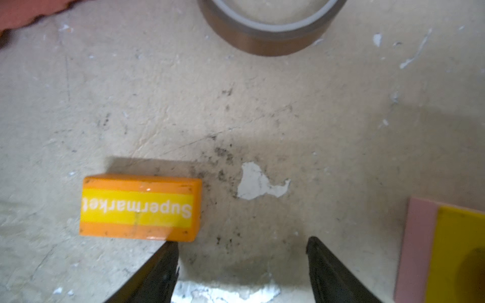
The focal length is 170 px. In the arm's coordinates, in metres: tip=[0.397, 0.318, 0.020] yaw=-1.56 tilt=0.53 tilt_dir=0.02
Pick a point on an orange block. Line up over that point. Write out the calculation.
Orange block: at (130, 206)
Going straight down, the gripper lands at: (240, 242)
Gap right in the image ≈ -0.055 m
Gap up in the image ≈ 0.024 m
Image right, in the arm's axes = (cos(yaw), sin(yaw)) = (cos(-1.56), sin(-1.56)) = (0.011, -1.000)
Image up, in the arm's axes = (-sin(yaw), cos(yaw)) = (1.000, 0.011)
Move = gap right · image right + gap up · image up = -0.055 · (0.011, -1.000) + 0.024 · (1.000, 0.011) = (0.023, 0.055) m
New position = tip + move = (0.397, 0.318) + (0.023, 0.055) = (0.420, 0.373) m
Distance to move = √(0.023² + 0.055²) = 0.060 m
Already lined up (within 0.02 m)? 0.060 ≥ 0.02, so no
